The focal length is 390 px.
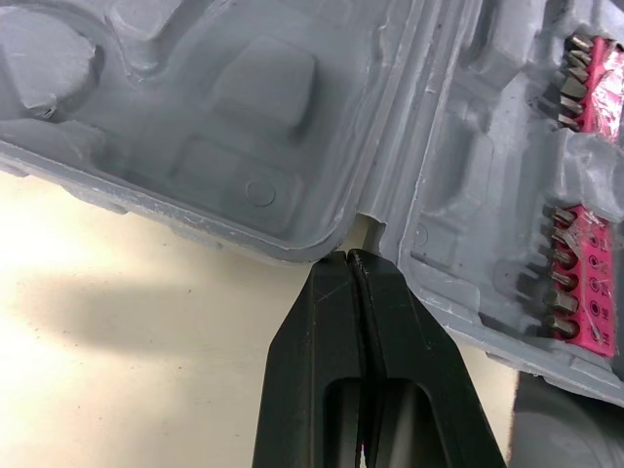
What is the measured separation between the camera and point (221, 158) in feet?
0.360

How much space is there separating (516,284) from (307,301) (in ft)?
0.298

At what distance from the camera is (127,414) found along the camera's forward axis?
95 mm

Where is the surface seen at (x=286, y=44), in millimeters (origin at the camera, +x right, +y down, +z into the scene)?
(-8, -61, 123)

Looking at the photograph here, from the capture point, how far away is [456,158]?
0.430ft

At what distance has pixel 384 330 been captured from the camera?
2.56 inches

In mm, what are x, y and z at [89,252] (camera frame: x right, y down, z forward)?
(-59, 5, 100)

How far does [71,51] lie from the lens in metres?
0.100

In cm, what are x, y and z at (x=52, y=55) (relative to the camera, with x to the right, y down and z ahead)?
(-6.7, -4.7, 9.9)

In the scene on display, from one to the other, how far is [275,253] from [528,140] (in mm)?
111

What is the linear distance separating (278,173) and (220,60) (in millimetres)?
38

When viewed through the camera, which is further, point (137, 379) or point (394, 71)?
point (394, 71)

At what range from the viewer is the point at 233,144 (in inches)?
4.38

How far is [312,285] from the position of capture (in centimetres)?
7.8

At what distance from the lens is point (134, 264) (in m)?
0.103

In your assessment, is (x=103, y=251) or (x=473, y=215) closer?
(x=103, y=251)

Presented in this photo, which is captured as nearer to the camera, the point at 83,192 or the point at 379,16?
the point at 83,192

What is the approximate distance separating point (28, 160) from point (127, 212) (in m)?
0.024

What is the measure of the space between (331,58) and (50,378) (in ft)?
0.401

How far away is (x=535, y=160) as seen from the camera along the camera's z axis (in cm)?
14.2

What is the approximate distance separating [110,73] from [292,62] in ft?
0.174
